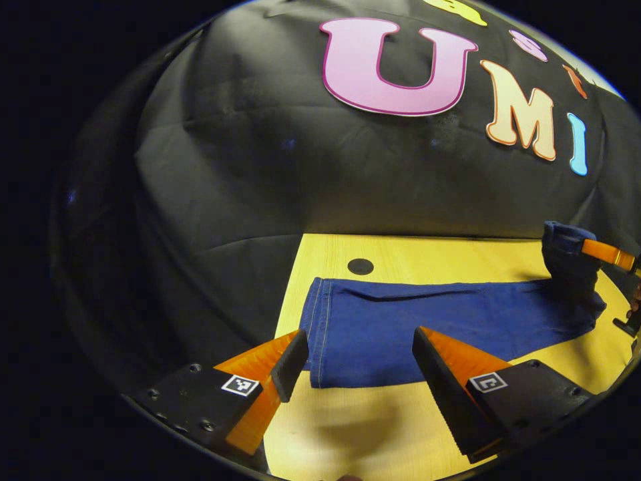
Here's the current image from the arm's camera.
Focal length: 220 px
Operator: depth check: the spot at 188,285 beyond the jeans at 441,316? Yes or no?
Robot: yes
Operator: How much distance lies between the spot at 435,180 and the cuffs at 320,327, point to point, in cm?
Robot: 40.6 centimeters
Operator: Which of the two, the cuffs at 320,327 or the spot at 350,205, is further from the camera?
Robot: the spot at 350,205
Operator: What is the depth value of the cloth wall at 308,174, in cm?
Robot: 43.4 centimeters
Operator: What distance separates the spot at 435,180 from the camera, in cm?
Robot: 40.5 centimeters
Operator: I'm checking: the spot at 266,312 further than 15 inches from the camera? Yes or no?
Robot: yes
